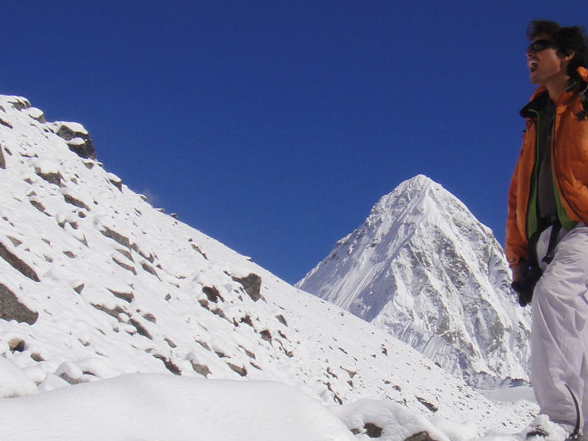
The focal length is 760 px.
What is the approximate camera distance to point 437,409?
82.4 feet

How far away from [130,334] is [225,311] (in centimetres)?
715

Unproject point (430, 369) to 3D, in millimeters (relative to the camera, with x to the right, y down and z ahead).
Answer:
(5915, 6472, 32071)

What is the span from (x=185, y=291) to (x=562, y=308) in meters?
17.3

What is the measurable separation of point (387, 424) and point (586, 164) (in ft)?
11.7

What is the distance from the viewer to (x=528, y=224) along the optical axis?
406cm

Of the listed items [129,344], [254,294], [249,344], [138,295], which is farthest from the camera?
[254,294]

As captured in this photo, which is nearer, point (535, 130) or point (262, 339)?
point (535, 130)

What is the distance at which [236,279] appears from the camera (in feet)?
82.5

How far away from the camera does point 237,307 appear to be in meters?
21.7

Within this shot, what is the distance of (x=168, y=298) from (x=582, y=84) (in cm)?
1541

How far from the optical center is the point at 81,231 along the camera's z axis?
1845 cm

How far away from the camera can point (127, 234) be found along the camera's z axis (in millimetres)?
20810

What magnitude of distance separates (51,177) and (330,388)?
926cm

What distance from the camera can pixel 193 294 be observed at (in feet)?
66.7

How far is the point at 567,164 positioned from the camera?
3730 mm

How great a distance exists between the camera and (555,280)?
351 centimetres

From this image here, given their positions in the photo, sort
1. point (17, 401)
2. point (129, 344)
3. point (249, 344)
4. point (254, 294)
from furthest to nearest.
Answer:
point (254, 294)
point (249, 344)
point (129, 344)
point (17, 401)

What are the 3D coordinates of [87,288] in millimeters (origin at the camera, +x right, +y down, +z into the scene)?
(-3872, 1311, 14779)

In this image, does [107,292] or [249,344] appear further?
[249,344]

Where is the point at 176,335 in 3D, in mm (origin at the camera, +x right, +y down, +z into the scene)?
(-2338, 2347, 15476)

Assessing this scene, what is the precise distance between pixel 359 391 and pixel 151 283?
7643 millimetres

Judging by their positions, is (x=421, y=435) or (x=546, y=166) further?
(x=421, y=435)
